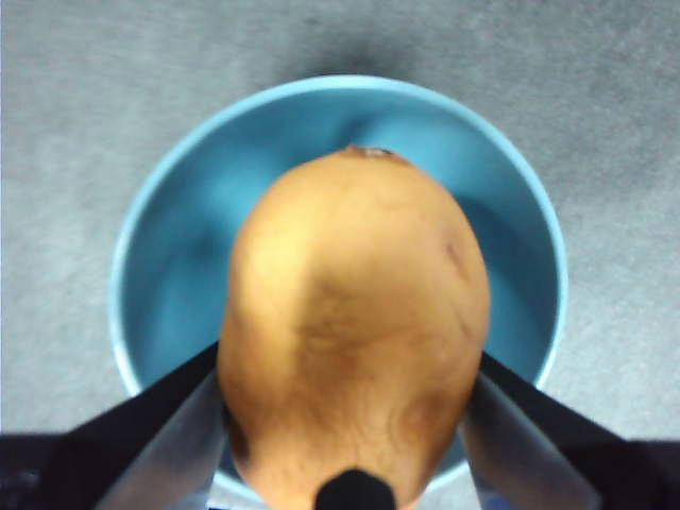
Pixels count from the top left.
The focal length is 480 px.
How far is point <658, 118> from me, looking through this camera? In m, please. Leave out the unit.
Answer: 0.182
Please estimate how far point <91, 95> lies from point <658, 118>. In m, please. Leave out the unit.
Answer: 0.205
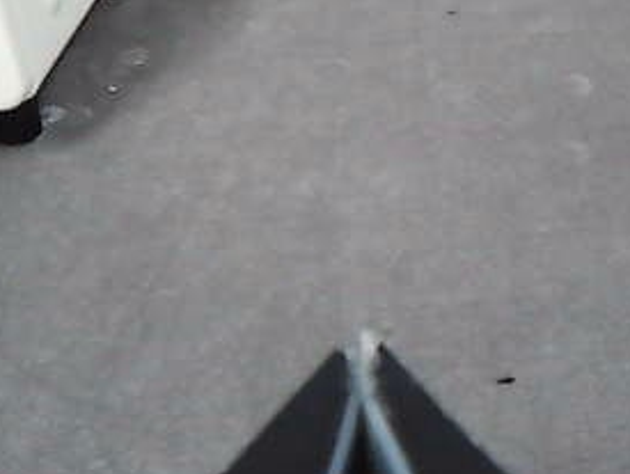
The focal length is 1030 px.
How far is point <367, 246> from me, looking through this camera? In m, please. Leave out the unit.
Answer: 0.345
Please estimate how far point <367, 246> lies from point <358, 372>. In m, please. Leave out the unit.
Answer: 0.222
